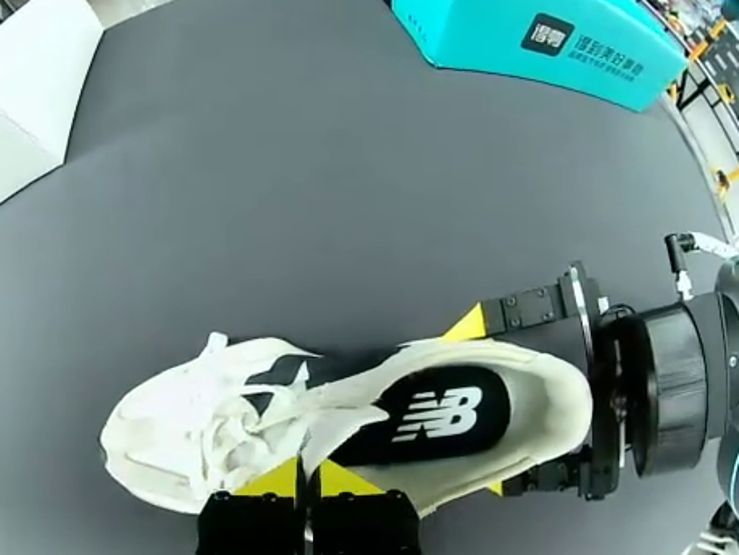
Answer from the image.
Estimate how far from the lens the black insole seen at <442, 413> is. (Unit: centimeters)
19.4 cm.
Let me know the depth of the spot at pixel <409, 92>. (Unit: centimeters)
30.0 cm.
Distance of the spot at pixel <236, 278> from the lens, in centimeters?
23.6 cm.
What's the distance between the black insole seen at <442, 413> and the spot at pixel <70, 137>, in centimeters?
45.9 cm.
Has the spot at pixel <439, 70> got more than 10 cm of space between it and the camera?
Yes.
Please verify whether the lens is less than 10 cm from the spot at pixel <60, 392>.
No.
